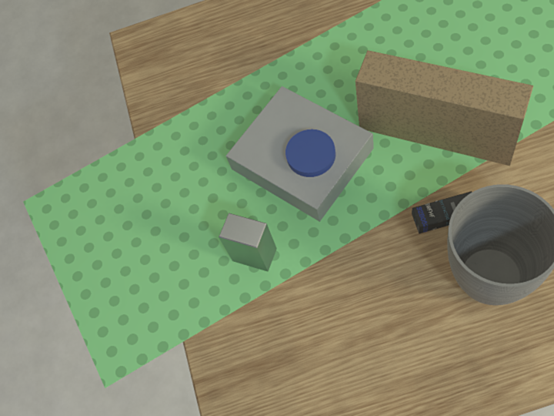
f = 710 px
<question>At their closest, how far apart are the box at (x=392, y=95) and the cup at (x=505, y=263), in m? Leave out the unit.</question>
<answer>0.07</answer>
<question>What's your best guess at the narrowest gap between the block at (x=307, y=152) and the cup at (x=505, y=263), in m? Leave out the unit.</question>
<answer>0.12</answer>
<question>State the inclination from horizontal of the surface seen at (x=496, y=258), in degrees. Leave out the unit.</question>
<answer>0</answer>
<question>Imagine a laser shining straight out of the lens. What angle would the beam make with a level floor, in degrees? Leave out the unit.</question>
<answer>63</answer>
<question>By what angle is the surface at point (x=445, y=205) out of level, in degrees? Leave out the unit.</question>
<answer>0</answer>
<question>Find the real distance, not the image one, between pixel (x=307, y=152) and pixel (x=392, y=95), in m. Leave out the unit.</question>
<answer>0.10</answer>
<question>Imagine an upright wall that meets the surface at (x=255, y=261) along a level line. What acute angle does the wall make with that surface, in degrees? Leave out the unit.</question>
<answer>0</answer>
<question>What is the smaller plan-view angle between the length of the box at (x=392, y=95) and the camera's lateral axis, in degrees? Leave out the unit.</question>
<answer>21</answer>
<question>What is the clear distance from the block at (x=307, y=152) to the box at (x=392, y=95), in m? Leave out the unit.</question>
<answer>0.01</answer>
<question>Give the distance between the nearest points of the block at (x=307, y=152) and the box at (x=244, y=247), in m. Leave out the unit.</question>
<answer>0.05</answer>
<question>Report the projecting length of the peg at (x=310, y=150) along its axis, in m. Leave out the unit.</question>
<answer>0.01</answer>
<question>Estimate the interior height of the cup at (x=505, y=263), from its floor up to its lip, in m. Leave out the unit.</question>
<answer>0.10</answer>
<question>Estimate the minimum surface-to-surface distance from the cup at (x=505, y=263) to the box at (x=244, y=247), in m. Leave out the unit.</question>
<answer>0.16</answer>
